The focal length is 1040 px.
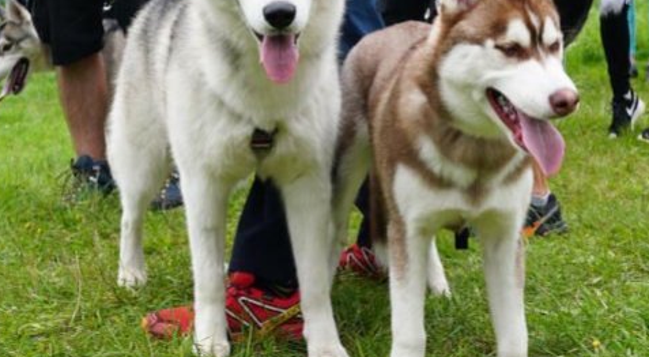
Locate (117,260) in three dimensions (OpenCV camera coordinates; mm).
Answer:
(-742, 294, 3754)

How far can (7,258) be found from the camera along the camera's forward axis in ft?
12.4

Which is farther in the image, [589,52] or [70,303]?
[589,52]

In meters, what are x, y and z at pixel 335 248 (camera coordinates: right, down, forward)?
(0.03, 0.21, 3.12)

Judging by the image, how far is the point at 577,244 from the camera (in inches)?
145

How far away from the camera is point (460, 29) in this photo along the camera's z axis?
7.87 feet

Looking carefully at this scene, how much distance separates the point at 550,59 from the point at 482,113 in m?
0.19

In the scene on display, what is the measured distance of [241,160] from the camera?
281cm

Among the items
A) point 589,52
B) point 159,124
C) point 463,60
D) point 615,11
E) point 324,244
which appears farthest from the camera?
point 589,52

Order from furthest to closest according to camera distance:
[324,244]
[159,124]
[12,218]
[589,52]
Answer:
1. [589,52]
2. [12,218]
3. [159,124]
4. [324,244]

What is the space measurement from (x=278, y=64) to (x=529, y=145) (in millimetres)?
689

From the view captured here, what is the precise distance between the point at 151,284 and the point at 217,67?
1.00 meters

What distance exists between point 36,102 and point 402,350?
285 inches

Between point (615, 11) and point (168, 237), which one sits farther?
point (615, 11)

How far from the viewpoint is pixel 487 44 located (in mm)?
2325

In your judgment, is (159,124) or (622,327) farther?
(159,124)

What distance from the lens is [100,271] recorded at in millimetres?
3561

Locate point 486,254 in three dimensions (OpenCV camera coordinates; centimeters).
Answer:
(39, 18, 253)

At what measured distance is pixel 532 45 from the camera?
2.30 meters

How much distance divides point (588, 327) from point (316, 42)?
3.46 feet

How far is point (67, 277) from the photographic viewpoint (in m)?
3.52

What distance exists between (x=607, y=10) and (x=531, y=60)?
3.71 meters

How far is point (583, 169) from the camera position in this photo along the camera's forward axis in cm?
499
